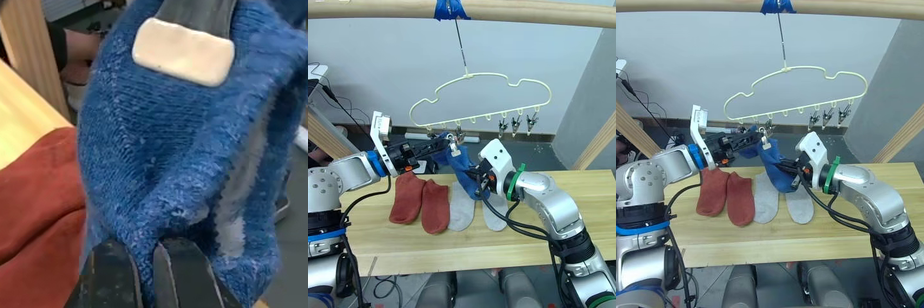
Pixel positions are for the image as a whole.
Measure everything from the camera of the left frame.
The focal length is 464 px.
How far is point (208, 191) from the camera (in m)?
0.10
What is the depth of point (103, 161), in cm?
10.9
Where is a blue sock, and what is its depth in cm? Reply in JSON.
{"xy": [192, 152], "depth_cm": 10.1}
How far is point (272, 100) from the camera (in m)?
0.11
